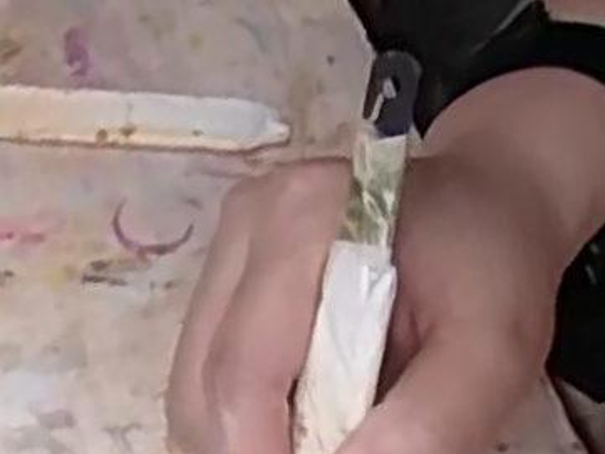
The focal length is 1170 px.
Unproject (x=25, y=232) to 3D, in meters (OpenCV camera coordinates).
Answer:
(-0.079, 0.001, 0.332)

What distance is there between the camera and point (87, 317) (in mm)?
316

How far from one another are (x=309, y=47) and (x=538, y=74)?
82mm

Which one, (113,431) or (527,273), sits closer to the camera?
(527,273)

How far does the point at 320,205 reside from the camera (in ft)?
0.78

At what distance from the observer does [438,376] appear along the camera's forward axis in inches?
9.05

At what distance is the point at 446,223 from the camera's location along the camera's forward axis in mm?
251

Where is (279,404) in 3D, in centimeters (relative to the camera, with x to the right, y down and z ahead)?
(-0.5, 3.5, 22.8)

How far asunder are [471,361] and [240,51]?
0.17m

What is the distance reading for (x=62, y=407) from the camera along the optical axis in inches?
11.87

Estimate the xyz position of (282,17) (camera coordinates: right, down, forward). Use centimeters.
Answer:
(-0.7, -6.6, 37.9)

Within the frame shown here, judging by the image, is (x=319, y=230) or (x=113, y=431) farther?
(x=113, y=431)

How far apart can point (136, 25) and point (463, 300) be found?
17.4 cm

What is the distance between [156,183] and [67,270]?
0.123ft

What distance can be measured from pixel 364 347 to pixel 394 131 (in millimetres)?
41

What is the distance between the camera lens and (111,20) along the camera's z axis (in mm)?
375

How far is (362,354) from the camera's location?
0.23m

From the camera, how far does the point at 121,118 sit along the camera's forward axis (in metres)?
0.35

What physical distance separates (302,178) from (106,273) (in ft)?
0.34

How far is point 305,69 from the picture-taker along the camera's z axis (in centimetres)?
36.4
